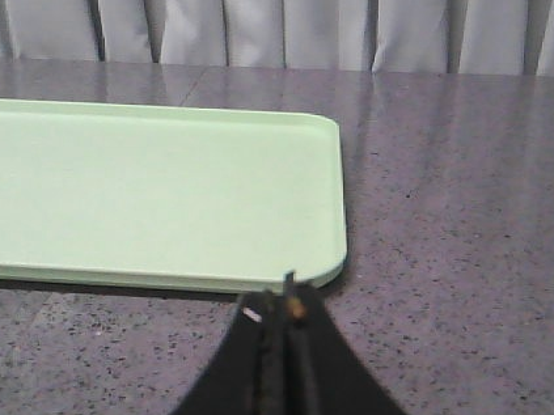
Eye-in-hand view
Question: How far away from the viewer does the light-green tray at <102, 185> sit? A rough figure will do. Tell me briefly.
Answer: The light-green tray at <102, 185> lies at roughly 42 centimeters from the camera.

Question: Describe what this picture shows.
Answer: A pale green, rounded-corner tray or board lies on a dark, speckled surface, with a row of whitish panels behind it and a blurry dark gripper at the bottom edge.

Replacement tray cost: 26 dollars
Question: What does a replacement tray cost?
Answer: A replacement tray costs 26 dollars.

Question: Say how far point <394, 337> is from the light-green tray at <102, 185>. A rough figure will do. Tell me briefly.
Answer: The distance of point <394, 337> from the light-green tray at <102, 185> is about 22 centimeters.

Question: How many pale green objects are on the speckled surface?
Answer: Just one.

